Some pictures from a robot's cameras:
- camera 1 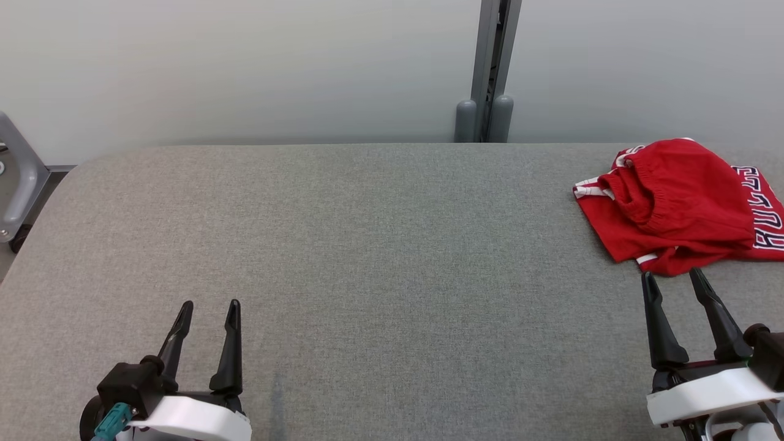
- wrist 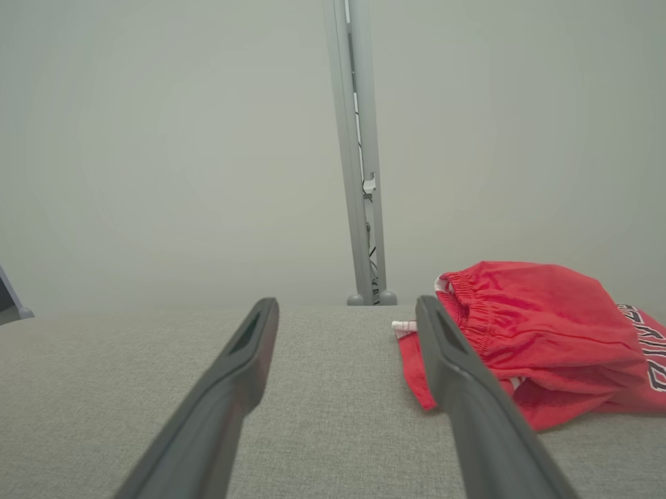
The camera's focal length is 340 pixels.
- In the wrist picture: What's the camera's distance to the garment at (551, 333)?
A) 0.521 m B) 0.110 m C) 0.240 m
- C)
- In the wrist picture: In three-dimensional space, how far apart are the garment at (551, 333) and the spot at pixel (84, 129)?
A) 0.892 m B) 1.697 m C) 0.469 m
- A)
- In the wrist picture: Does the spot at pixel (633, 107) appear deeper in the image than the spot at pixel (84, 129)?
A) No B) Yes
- A)
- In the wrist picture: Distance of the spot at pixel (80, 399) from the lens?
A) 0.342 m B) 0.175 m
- A)
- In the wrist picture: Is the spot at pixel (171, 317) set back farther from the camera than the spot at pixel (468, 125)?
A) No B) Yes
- A)
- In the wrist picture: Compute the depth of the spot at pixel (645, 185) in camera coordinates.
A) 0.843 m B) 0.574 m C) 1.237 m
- B)
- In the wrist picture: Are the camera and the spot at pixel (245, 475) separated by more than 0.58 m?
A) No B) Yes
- A)
